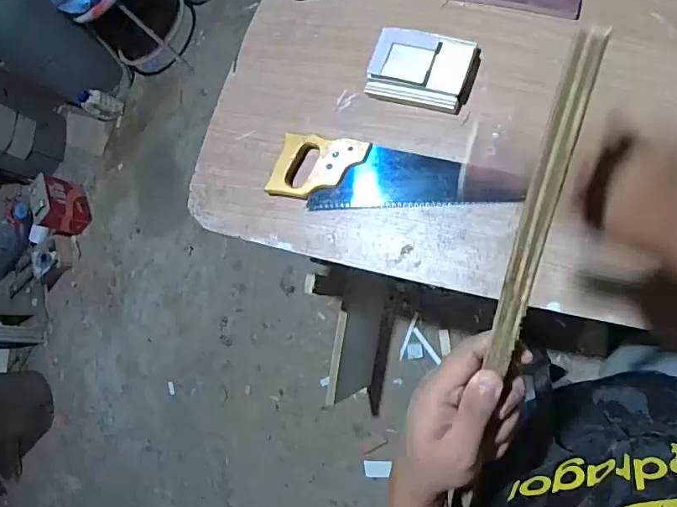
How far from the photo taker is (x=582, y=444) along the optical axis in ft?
1.286

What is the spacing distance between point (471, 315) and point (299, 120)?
31.10 inches

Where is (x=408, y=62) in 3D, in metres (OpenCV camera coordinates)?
(0.087, -0.276, 0.715)

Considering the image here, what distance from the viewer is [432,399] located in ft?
1.043

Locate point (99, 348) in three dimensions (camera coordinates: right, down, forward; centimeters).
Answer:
(-97.3, 34.5, 185.2)

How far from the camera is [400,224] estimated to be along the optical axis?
0.728 metres

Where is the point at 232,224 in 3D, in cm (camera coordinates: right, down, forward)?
(-17.4, -4.4, 81.9)

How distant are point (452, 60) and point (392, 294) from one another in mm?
854

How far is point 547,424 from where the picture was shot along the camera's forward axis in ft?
1.468

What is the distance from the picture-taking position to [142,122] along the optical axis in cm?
190.4

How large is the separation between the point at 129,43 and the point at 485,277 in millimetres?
1808

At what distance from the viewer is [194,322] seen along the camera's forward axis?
67.34 inches

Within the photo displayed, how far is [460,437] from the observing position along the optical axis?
0.303 metres

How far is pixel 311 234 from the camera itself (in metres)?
0.766

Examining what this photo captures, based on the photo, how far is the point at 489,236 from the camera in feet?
2.258
